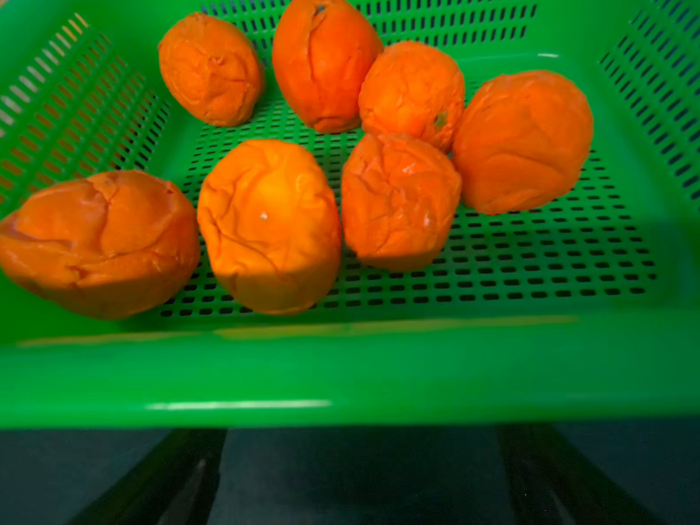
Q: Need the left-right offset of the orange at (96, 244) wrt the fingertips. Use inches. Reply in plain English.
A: Laterally, the orange at (96, 244) lies away from the gripper tips by 4.2 inches to the left.
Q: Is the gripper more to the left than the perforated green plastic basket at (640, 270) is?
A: Yes.
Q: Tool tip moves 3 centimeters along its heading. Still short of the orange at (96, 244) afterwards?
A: Yes.
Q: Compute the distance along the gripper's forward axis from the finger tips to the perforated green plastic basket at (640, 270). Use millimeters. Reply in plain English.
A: In the pointing direction, the distance still to close between the jaws and the perforated green plastic basket at (640, 270) is 68 millimeters.
